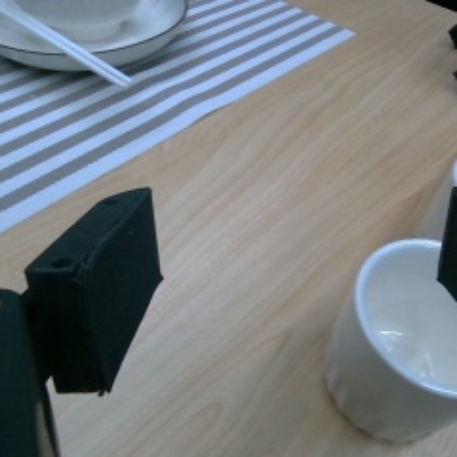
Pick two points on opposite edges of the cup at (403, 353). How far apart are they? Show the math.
Physical size ≈ 6.4 cm
Edge pixels: (359, 272), (444, 426)
Size in pixels = √((444 − 359)² + (426 − 272)²) = 176 px
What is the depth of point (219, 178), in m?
0.28
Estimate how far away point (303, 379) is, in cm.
19.7
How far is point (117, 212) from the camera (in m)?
0.09
